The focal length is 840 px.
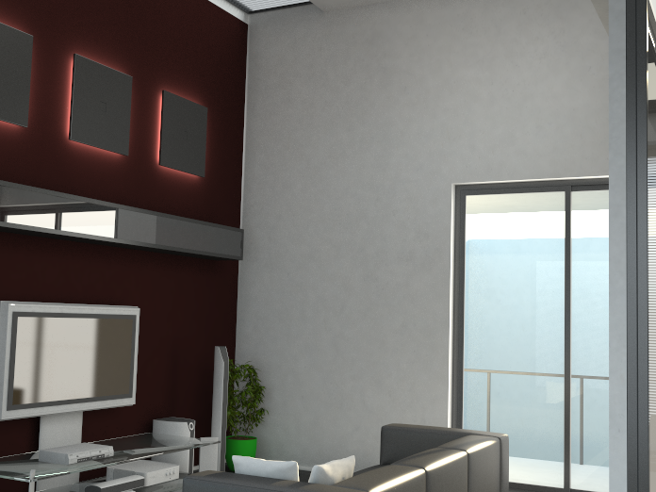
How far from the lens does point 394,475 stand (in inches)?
167

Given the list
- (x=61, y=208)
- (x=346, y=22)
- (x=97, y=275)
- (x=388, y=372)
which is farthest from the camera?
(x=346, y=22)

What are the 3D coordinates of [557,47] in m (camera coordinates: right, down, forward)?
(1.98, -1.72, 7.28)

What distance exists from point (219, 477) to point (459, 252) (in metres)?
4.11

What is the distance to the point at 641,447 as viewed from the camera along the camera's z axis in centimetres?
248

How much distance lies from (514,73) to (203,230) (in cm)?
309

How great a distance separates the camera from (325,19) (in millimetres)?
8346

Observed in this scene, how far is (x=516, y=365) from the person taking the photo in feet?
23.9

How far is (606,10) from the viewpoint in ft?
11.0

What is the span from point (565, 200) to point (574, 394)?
165 cm

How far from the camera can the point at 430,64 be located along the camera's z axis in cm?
780

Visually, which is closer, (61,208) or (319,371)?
(61,208)

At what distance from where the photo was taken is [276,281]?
27.3 ft

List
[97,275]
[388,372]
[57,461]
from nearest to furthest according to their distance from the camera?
[57,461] < [97,275] < [388,372]

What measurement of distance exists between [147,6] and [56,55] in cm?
128

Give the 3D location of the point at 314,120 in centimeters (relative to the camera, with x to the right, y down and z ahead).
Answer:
(-14, -125, 830)

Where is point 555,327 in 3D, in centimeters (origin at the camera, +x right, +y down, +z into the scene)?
(194, 69, 718)

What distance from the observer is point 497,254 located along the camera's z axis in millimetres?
7460

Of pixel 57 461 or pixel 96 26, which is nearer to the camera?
pixel 57 461

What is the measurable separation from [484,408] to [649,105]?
5188mm

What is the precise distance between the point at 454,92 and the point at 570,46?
42.0 inches

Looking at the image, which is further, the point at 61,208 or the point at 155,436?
the point at 155,436

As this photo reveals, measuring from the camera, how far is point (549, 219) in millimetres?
7283
